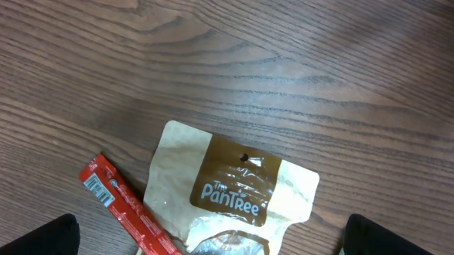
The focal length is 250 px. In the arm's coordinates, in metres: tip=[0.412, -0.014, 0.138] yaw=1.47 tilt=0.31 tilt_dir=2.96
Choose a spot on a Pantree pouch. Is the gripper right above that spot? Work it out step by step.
Pantree pouch: at (227, 194)
Going straight down, the gripper lands at: (202, 156)
Gap right in the image ≈ 0.023 m
Gap up in the image ≈ -0.032 m
Image right, in the arm's axes = (cos(yaw), sin(yaw)) = (cos(1.47), sin(1.47)) = (0.101, 0.995)
Image up, in the arm's axes = (-sin(yaw), cos(yaw)) = (-0.995, 0.101)
Move = gap right × image right + gap up × image up = 0.023 × (0.101, 0.995) + (-0.032) × (-0.995, 0.101) = (0.034, 0.020) m
Goal = tip + move = (0.412, -0.014) + (0.034, 0.020) = (0.446, 0.006) m
Distance to move = √(0.034² + 0.020²) = 0.039 m
Lined up (within 0.02 m)? 0.039 ≥ 0.02, so no
